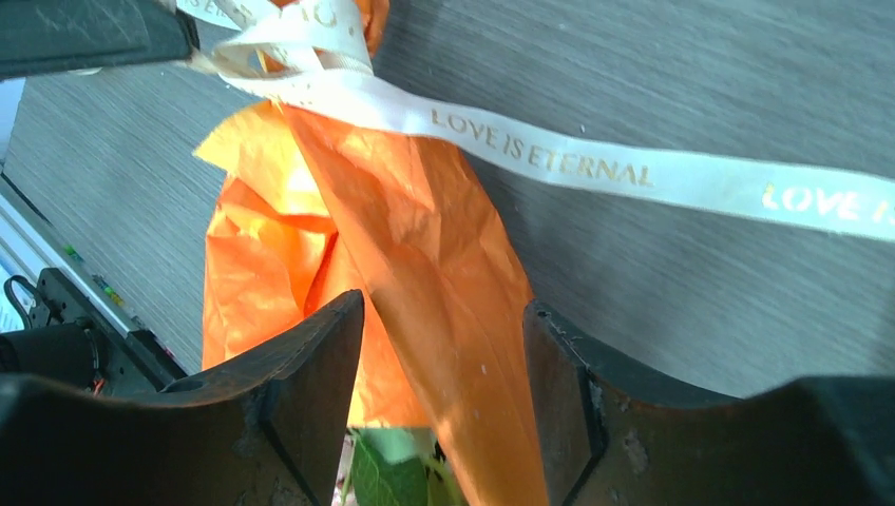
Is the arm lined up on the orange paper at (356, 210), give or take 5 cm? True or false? true
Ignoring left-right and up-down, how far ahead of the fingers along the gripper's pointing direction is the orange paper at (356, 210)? 3.9 cm
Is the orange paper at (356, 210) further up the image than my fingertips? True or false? true
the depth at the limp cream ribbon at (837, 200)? 18.9 cm
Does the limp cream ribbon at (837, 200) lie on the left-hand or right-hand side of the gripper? right
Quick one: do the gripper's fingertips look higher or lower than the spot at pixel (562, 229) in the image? lower
